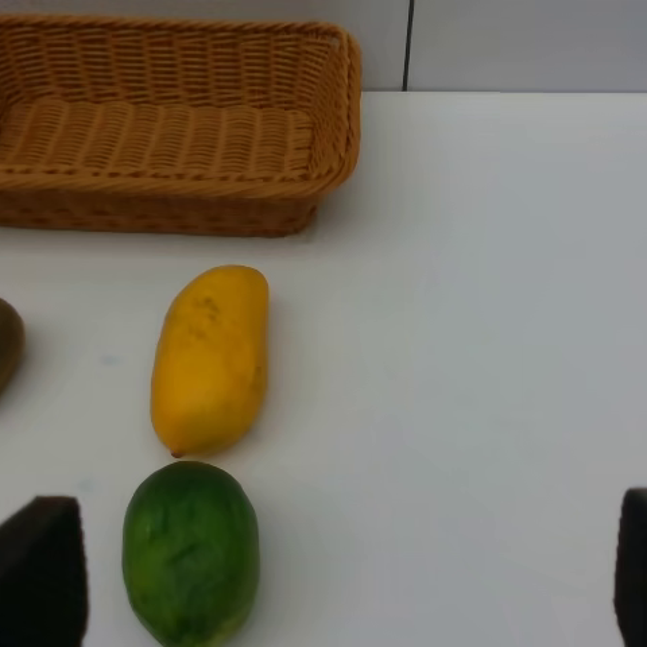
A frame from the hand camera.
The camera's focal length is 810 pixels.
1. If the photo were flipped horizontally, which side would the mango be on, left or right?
right
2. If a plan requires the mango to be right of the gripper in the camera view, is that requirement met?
no
